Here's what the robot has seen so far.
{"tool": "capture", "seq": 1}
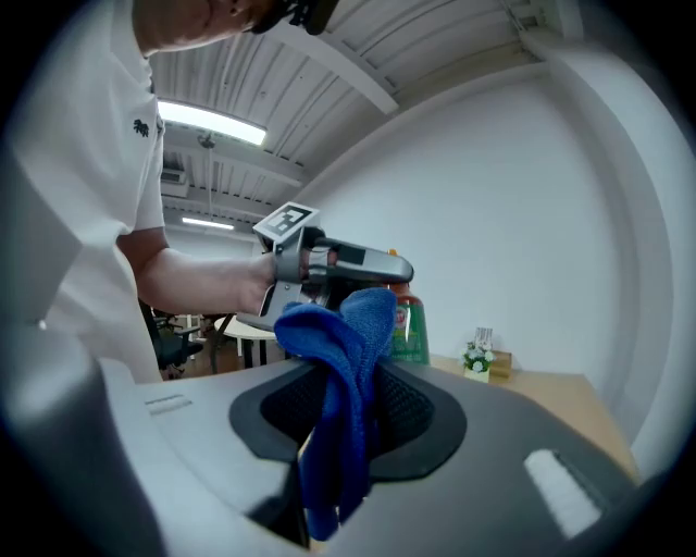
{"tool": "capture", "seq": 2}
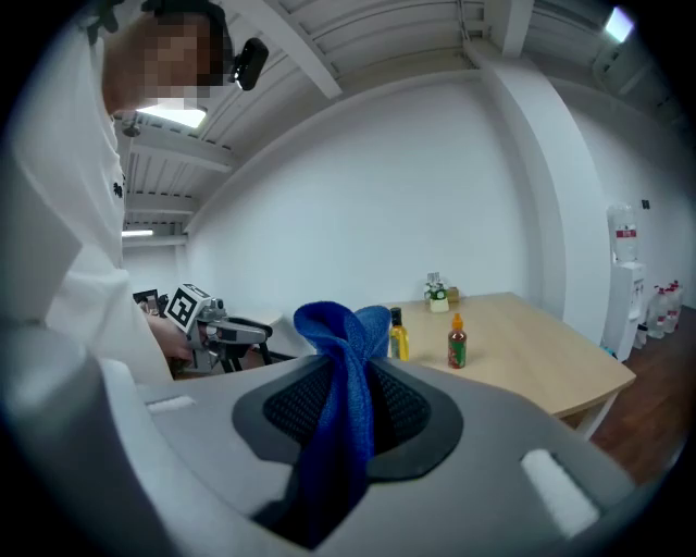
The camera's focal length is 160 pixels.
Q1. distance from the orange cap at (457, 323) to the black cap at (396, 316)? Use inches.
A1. The actual distance between the orange cap at (457, 323) and the black cap at (396, 316) is close to 7.3 inches.

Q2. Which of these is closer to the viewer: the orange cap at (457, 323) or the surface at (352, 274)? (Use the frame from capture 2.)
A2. Comparing the orange cap at (457, 323) with the surface at (352, 274), the nearer to the camera is the orange cap at (457, 323).

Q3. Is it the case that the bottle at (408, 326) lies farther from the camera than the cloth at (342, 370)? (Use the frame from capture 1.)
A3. yes

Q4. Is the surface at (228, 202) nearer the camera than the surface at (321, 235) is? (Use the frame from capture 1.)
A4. no

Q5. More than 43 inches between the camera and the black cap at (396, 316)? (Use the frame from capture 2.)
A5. no

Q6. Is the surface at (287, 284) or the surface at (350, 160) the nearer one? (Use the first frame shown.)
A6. The nearer to the camera, of the surface at (287, 284) and the surface at (350, 160), is the surface at (287, 284).

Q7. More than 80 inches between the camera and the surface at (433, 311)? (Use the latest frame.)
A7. no

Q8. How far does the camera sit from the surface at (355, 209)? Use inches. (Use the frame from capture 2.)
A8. Looking through the camera, the surface at (355, 209) is about 51.6 inches away.

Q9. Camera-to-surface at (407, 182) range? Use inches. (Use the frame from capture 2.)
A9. The z-distance from the camera to the surface at (407, 182) is 43.7 inches.

